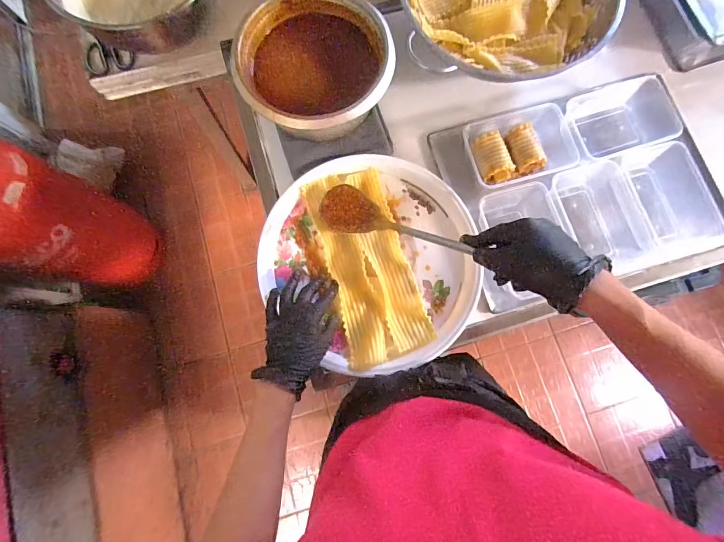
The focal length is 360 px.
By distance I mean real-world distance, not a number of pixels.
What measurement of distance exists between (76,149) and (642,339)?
5.845 feet

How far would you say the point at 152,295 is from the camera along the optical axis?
1.352 meters

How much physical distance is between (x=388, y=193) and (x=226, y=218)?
3.463 ft

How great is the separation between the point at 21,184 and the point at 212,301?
714 millimetres

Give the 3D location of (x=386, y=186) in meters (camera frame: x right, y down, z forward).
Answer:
(0.041, -0.148, 0.623)

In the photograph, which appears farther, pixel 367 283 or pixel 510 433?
pixel 367 283

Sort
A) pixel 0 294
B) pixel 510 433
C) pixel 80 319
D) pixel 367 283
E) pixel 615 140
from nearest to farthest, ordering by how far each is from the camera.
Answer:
pixel 510 433
pixel 367 283
pixel 615 140
pixel 0 294
pixel 80 319

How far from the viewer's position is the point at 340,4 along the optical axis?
1.799ft

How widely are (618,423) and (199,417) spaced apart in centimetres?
152.6

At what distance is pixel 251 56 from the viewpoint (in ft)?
1.807

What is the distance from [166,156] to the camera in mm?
1514

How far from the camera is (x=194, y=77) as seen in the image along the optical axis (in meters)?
0.726

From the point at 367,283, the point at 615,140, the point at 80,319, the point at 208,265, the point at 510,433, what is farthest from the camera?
the point at 208,265

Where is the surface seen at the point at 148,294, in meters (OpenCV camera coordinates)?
(-0.796, 0.084, 1.349)

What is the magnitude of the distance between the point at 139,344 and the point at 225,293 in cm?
33.9

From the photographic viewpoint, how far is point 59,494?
0.858m

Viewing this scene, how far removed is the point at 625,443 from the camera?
1354mm

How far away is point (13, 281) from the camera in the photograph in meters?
0.863

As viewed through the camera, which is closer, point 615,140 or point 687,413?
point 687,413

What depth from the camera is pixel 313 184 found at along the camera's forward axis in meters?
0.602

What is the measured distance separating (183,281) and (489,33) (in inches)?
51.12

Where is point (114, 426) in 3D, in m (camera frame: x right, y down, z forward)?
(-0.699, 0.438, 1.040)

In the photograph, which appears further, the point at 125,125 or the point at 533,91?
the point at 125,125
